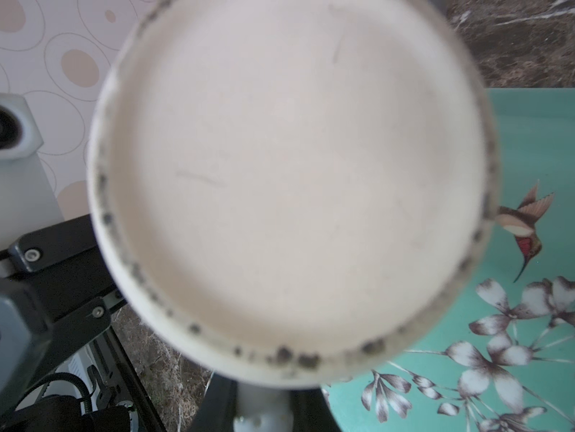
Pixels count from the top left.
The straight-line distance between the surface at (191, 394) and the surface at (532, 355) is 36.2 cm.
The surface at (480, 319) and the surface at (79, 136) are 64.8 cm apart.
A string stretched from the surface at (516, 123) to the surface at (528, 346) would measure 18.5 cm.
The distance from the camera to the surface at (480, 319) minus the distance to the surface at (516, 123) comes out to -3.6 cm.
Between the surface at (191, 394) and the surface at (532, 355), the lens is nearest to the surface at (532, 355).
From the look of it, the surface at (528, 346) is 20.0 cm from the camera.
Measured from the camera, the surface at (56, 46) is 38.1 cm away.
